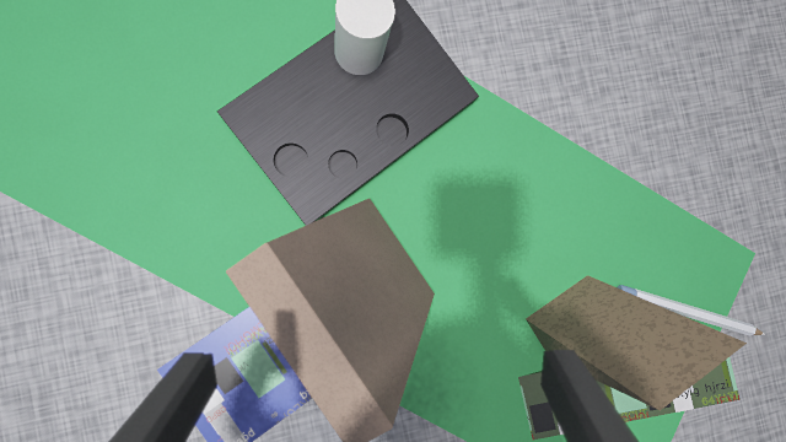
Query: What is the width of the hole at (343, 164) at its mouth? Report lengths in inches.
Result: 0.9in
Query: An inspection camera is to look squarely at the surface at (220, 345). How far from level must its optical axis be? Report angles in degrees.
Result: 90 degrees
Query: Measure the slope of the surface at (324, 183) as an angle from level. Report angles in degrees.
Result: 0 degrees
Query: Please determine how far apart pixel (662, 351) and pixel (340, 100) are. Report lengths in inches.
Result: 10.9in
